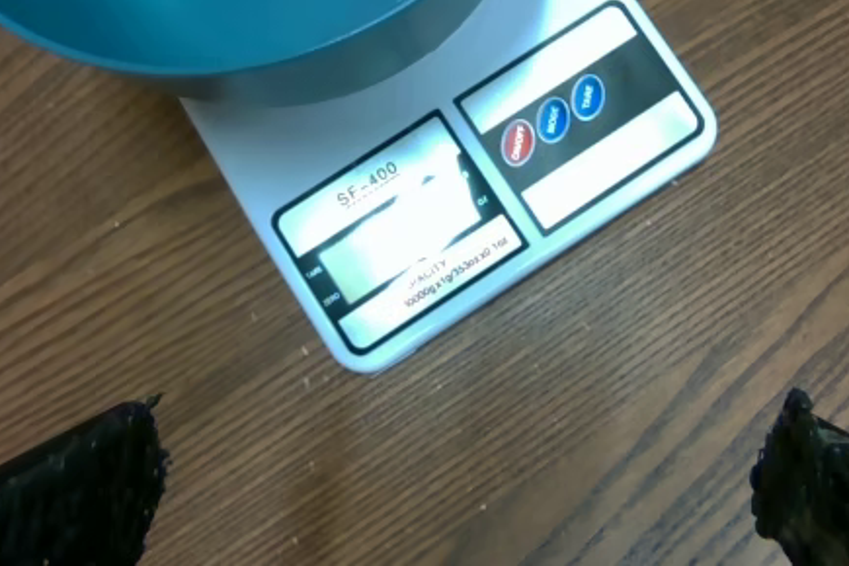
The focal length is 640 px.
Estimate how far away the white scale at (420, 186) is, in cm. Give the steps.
Actual span ≈ 15.2 cm
Edges: (265, 247), (642, 11)
Span in pixels = √((642 - 265)² + (247 - 11)²) = 445 px
Distance from the camera = focal length · actual span / span in pixels = 640 · 15.2 / 445 = 21.9 cm
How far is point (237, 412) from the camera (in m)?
0.219
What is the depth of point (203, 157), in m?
0.240
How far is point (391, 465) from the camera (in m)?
0.212
